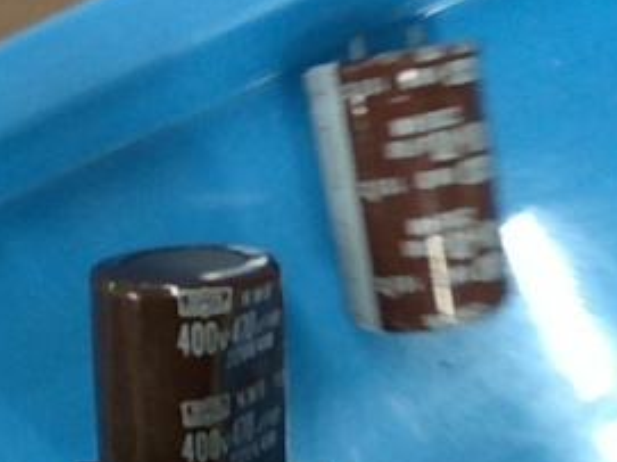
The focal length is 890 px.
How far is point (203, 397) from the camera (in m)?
0.127
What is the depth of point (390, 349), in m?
0.176
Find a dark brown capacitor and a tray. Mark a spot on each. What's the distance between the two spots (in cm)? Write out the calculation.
Dark brown capacitor: pixel (194, 390), depth ~ 12.7 cm
Tray: pixel (44, 35), depth ~ 13.8 cm
Difference in the image plane ~ 5.9 cm
Depth difference = 13.8 - 12.7 = 1.1 cm
Distance = sqrt(difference in the image plane**2 + depth difference**2) = sqrt(5.9**2 + 1.1**2) = 6.0 cm
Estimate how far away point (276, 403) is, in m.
0.138
